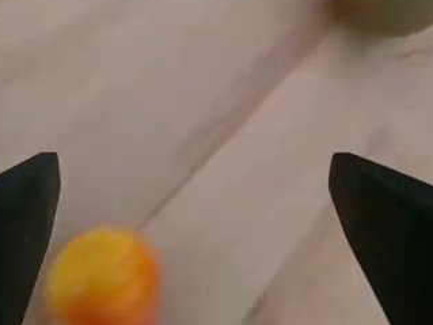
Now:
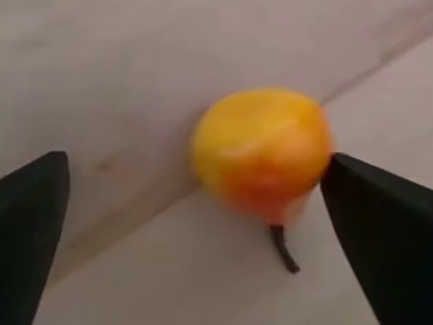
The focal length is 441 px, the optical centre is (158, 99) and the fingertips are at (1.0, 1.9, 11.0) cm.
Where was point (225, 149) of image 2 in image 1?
[72, 287]
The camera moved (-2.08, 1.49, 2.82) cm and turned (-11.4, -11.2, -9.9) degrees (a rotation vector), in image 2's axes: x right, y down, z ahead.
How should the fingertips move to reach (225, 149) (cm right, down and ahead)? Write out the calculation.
Same point in image 1: (72, 287)
Lens distortion: small
Without the rotation = (72, 287) rotated by (11.4, 11.2, 9.9) degrees = (140, 179)
Shift in x = 140 - 225 = -85 px
Pixels from centre = 140 - 158 = -18 px
Depth = (focal length * move right - pixels from centre * move ahead) / shift = (441 * (-2.08) - (-18) * 2.82) / (-85) = (-917.28 - (-50.76)) / (-85) = -866.52 / (-85) = 10.2 cm
Right of the camera = (x - centre x) * depth / focal length = (225 - 158) * 10.2 / 441 = 1.5 cm
Down from the camera = (y - centre y) * depth / focal length = (149 - 99) * 10.2 / 441 = 1.2 cm
From the fingertips = (right, down, depth) - fingertips = (1.5, 1.2, 10.2) - (1.0, 1.9, 11.0) = (0.5, -0.7, -0.8) cm
Would closing now pinch that exact spot? yes
